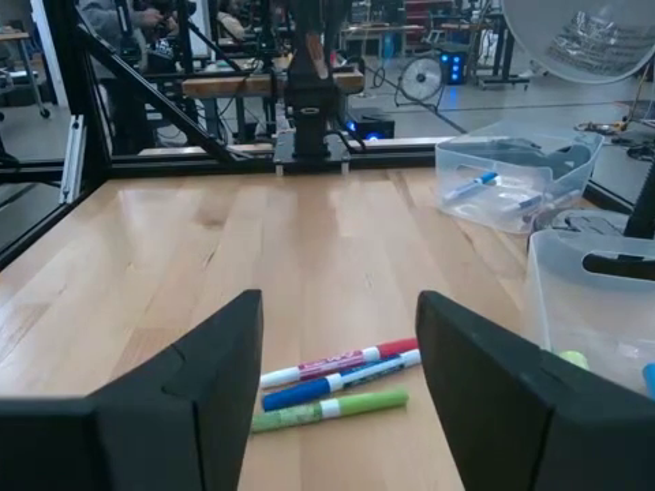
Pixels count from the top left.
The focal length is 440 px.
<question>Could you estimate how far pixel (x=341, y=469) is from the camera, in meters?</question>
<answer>0.256 m</answer>
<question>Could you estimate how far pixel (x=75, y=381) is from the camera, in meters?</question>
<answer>0.318 m</answer>
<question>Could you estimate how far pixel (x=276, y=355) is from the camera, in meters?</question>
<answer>0.346 m</answer>
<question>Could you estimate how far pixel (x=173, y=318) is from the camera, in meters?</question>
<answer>0.389 m</answer>
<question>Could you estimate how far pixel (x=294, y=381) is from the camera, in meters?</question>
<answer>0.314 m</answer>
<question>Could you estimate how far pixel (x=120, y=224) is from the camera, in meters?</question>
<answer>0.581 m</answer>
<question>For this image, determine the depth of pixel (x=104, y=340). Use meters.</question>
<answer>0.362 m</answer>
